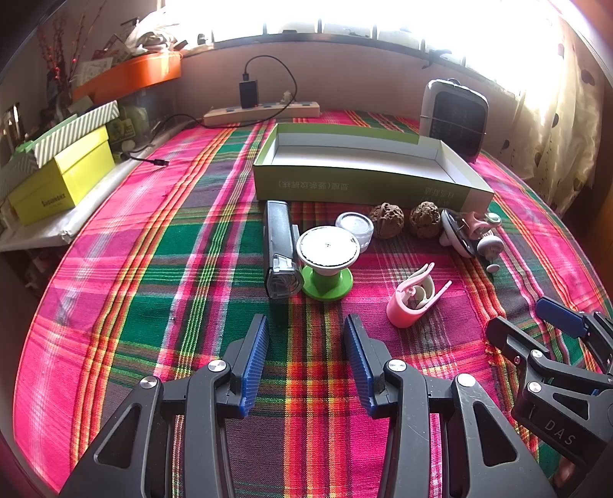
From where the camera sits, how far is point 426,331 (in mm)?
123

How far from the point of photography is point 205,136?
36.9cm

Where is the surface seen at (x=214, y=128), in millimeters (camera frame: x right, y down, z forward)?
(-189, -275, 409)

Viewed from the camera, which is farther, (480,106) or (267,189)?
(480,106)

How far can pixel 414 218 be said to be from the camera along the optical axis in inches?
6.61

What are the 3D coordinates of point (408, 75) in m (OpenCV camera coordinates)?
(0.269, -0.488, 0.435)

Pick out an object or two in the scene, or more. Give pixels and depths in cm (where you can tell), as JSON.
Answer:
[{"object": "power strip", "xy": [261, 111], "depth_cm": 41.9}, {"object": "pink open case", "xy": [412, 297], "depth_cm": 13.1}, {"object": "small white jar", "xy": [355, 228]}, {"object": "black lamp-like block", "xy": [282, 249], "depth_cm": 13.1}]

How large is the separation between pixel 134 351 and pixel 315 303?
0.12 metres

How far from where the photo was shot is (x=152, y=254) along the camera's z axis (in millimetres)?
163

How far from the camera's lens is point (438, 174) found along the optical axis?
0.26 meters

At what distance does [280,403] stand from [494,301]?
6.43 inches

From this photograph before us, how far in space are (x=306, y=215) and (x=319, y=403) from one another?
5.61 inches

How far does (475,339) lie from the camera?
0.12m

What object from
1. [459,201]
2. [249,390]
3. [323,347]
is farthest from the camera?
[459,201]

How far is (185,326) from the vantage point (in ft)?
0.41

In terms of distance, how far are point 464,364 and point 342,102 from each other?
2.042 feet

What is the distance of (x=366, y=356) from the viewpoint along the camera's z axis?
83 millimetres

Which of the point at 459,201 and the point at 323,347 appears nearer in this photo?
the point at 323,347
